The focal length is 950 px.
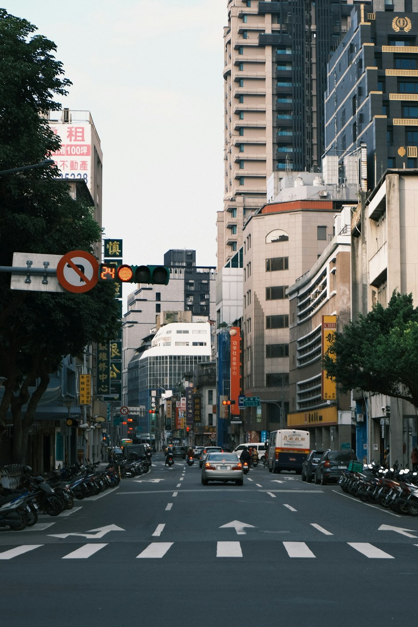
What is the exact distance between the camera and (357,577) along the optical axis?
471 inches

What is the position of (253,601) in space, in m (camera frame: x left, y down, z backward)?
(-0.46, 3.01, -9.87)

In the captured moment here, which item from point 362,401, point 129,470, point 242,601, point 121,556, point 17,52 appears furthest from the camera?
point 362,401

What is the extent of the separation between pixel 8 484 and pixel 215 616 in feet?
61.9

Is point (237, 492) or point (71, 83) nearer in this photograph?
point (71, 83)

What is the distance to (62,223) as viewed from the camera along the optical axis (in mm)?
23328

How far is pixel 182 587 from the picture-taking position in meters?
10.9

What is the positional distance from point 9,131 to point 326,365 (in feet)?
69.1

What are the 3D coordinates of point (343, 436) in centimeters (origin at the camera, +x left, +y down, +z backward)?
(-1064, 971, -7449)

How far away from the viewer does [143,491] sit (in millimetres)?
35163

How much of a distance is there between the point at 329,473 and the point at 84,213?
1934cm

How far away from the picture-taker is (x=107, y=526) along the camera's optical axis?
20.5 meters

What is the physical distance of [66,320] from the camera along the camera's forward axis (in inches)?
978

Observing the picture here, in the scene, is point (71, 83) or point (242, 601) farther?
point (71, 83)

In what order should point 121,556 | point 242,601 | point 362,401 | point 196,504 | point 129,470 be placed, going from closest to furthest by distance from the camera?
point 242,601
point 121,556
point 196,504
point 129,470
point 362,401

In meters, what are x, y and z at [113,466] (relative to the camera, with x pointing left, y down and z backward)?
(3.99, 6.42, -39.57)

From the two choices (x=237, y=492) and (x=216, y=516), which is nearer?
(x=216, y=516)

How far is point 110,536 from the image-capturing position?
1831 centimetres

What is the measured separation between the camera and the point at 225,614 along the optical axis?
903 cm

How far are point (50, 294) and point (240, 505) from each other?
7.79 meters

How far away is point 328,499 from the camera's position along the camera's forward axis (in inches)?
1191

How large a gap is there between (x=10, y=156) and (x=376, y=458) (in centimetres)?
4183

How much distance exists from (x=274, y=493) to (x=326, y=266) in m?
49.4
